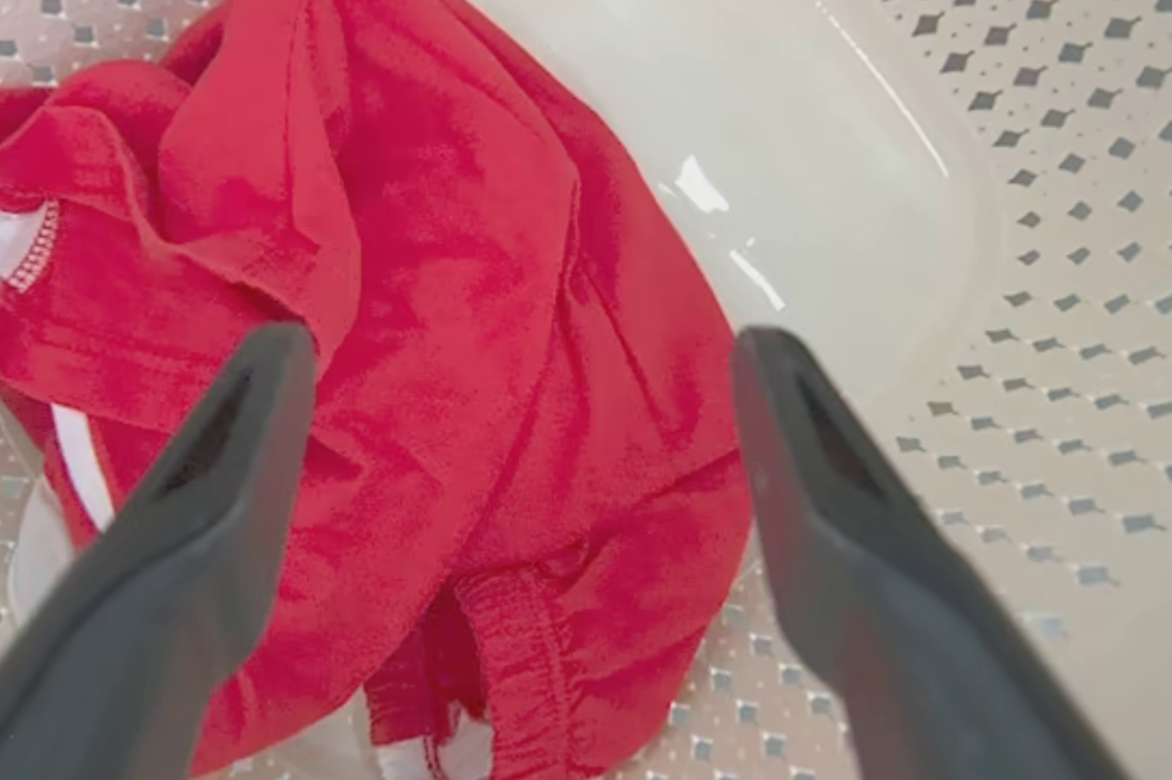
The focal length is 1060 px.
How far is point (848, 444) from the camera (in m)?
0.087
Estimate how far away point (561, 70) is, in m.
0.277
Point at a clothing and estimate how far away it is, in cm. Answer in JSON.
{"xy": [347, 176], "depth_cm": 22.1}
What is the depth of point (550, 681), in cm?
20.9
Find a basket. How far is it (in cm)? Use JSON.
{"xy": [1125, 83], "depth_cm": 21.0}
